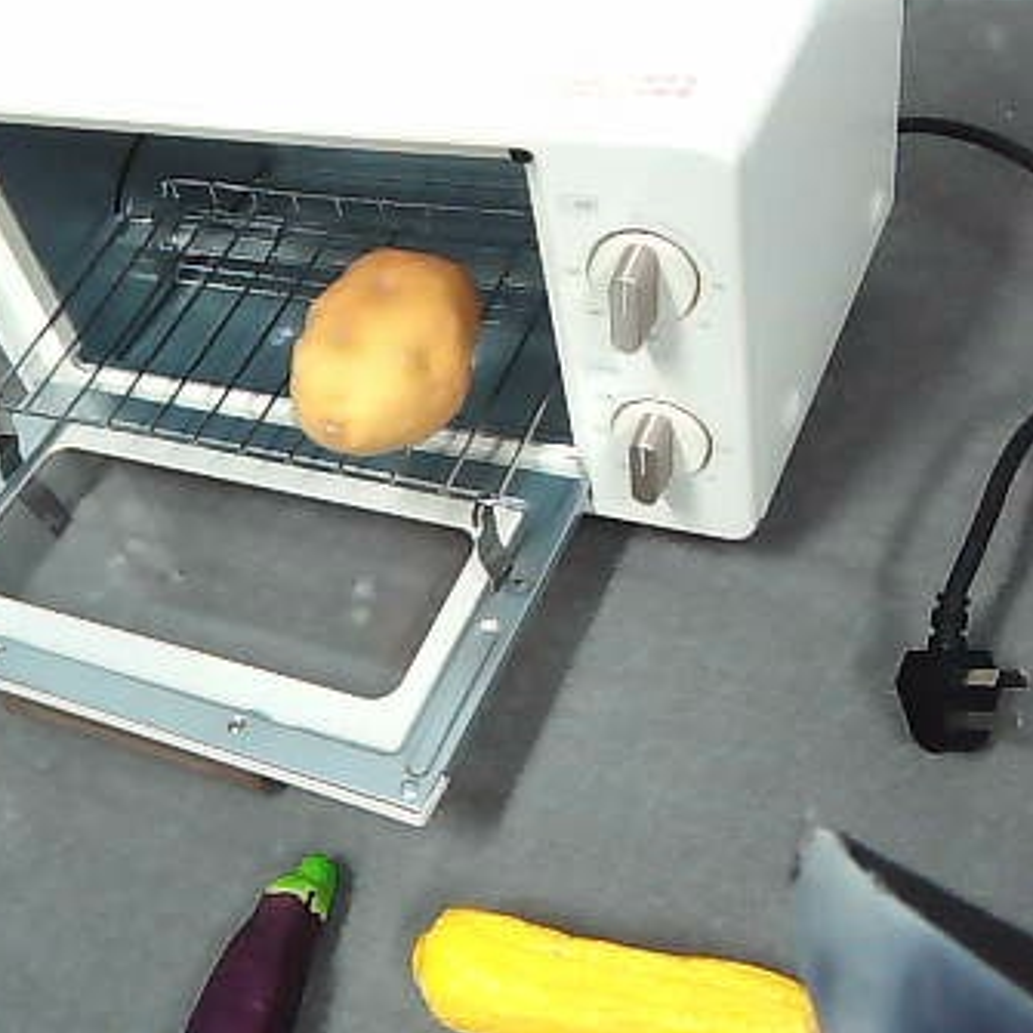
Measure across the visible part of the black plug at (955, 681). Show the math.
Real size ≈ 3.9 cm
Edges: (916, 742), (979, 647)
Size in pixels = √((979 − 916)² + (742 − 647)²) = 114 px
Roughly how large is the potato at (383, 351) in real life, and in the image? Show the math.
Real size ≈ 7.7 cm
Edges: (369, 454), (398, 252)
Size in pixels = √((398 − 369)² + (454 − 252)²) = 204 px
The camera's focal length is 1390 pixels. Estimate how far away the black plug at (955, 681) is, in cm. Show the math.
Depth = focal length × real size / size in pixels = 1390 × 3.9 / 114 = 47.6 cm
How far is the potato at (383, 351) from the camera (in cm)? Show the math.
Depth = focal length × real size / size in pixels = 1390 × 7.7 / 204 = 52.5 cm
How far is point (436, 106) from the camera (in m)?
0.45
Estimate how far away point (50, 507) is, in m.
0.68
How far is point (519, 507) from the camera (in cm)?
54.8
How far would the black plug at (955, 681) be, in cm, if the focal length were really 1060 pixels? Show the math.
Depth = focal length × real size / size in pixels = 1060 × 3.9 / 114 = 36.3 cm
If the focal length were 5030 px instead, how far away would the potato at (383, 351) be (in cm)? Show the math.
Depth = focal length × real size / size in pixels = 5030 × 7.7 / 204 = 189.9 cm
